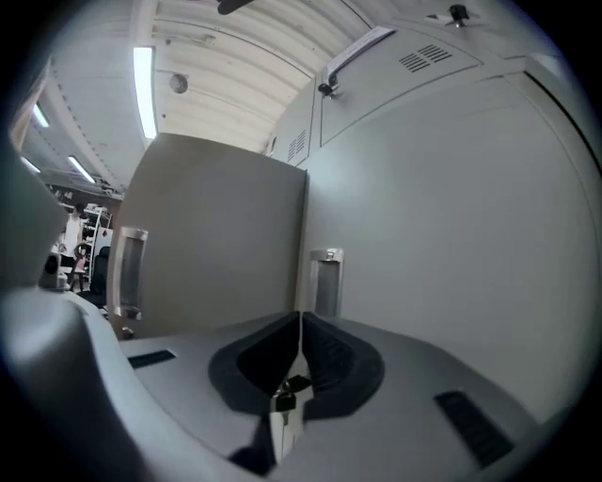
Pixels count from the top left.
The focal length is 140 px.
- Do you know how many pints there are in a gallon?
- There are eight pints in a gallon.
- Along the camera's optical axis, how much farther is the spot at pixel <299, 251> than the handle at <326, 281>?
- 60 millimeters
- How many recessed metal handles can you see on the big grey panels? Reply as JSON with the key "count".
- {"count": 2}
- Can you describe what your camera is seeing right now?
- My gripper is in front of large grey cabinet doors with recessed metal handles, one of them swung open, in a room with a ribbed white ceiling and strip lights.
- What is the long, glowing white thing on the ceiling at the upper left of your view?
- A strip light
